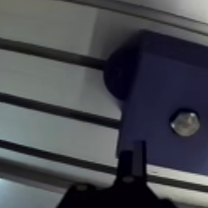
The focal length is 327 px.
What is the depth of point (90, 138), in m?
0.293
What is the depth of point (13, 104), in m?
0.279
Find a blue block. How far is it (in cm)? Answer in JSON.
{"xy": [160, 82], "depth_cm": 19.4}
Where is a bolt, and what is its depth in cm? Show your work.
Location: (184, 122)
Opposite edges: (176, 133), (196, 114)
Apparent size = √((196 - 176)² + (133 - 114)²) = 28 px
Physical size ≈ 1.7 cm
Distance from the camera = focal length × physical size / apparent size = 327 × 1.7 / 28 = 19.9 cm
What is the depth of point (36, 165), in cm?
30.9
